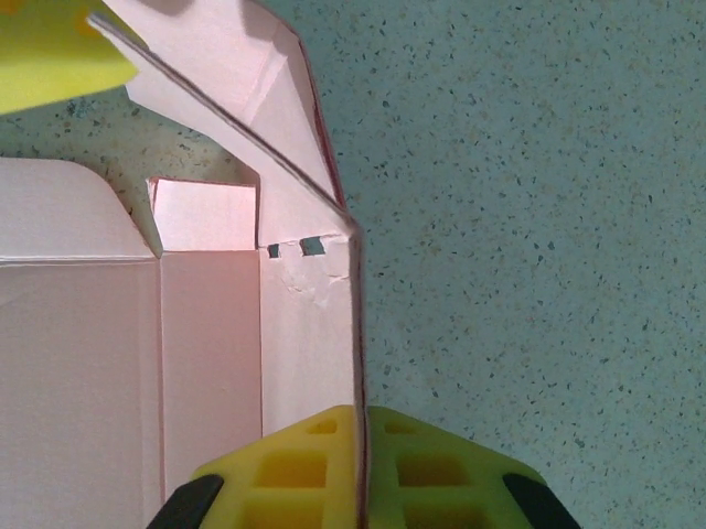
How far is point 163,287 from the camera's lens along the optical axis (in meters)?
0.168

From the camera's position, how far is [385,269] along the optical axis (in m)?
0.199

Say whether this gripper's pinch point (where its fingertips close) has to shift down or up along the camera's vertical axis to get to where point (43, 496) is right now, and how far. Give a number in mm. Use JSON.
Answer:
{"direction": "down", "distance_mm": 50}

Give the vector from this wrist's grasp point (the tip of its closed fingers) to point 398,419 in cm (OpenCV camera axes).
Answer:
(0.7, -0.6, -1.0)

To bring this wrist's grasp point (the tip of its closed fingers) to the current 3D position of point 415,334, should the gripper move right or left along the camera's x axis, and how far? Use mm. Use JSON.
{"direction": "right", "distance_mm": 27}

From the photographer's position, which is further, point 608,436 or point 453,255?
point 608,436

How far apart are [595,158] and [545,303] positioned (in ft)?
0.267

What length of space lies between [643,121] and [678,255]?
78 mm

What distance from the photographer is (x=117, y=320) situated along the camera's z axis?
0.535 ft

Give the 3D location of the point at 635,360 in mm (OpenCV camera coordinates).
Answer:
(157, 51, 239)

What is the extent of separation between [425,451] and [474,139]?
0.171 m

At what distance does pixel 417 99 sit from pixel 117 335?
6.38 inches

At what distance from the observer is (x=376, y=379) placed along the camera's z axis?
201 mm

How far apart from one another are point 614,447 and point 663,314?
0.080 meters

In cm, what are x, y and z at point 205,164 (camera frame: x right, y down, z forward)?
(-6.1, -4.3, 17.7)

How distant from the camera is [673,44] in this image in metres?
0.235

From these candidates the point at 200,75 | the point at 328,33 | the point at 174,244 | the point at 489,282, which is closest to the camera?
the point at 200,75

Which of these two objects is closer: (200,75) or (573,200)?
(200,75)

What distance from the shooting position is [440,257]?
206 mm

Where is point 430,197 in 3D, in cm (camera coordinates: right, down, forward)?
(3.6, -3.3, 20.3)

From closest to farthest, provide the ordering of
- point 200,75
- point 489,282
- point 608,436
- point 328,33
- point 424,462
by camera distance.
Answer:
point 424,462 < point 200,75 < point 328,33 < point 489,282 < point 608,436

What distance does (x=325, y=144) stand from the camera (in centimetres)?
8.6

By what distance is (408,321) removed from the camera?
0.666 feet

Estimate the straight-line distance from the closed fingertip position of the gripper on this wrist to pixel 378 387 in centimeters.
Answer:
11.1

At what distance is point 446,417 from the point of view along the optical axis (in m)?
0.210

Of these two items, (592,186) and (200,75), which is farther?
(592,186)

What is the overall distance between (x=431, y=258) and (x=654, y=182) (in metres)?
0.140
